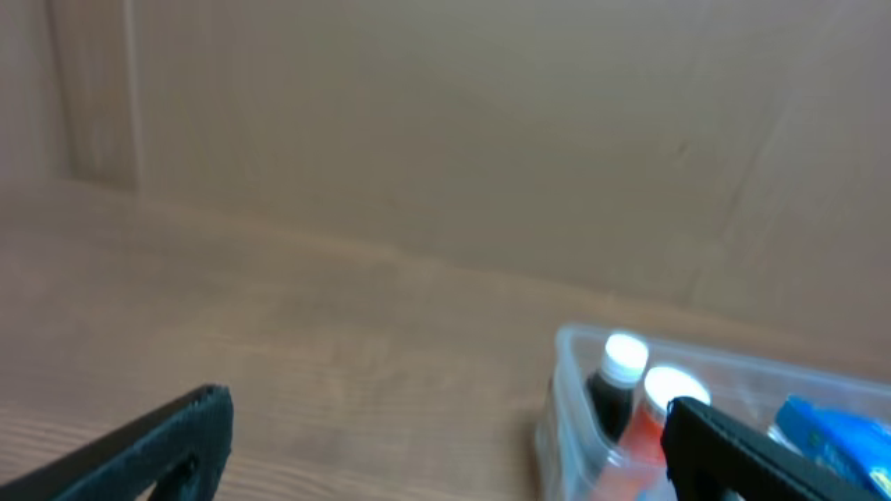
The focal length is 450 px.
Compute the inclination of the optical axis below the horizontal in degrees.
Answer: 25
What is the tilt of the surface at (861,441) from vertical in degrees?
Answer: 82
